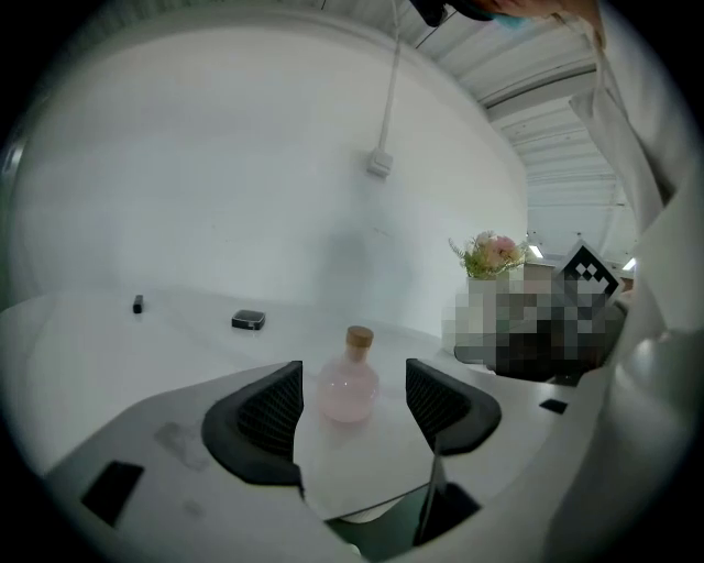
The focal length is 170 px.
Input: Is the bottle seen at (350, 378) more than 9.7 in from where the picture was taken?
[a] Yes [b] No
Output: b
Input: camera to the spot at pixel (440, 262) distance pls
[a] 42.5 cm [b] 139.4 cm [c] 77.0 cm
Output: c
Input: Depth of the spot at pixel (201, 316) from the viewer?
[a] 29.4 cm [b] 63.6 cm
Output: a
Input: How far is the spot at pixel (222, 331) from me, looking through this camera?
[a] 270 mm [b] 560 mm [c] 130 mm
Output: a
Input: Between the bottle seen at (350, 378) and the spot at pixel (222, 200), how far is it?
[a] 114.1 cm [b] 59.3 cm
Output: b
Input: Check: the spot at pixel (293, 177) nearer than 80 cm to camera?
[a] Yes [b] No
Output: a
